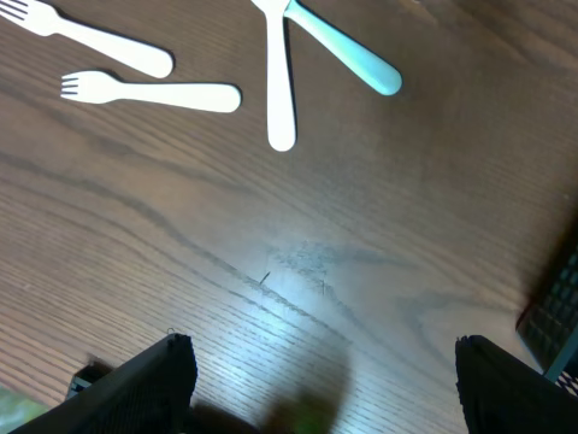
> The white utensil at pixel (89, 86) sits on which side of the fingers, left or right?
For the white utensil at pixel (89, 86), it's left.
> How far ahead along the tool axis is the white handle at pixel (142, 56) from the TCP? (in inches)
Roughly 11.1 inches ahead of the tips.
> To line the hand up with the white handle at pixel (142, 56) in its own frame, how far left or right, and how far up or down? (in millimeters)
It's 150 millimeters to the left and 50 millimeters up in the gripper's frame.
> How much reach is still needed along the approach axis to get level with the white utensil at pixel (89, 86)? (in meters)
Roughly 0.278 meters.
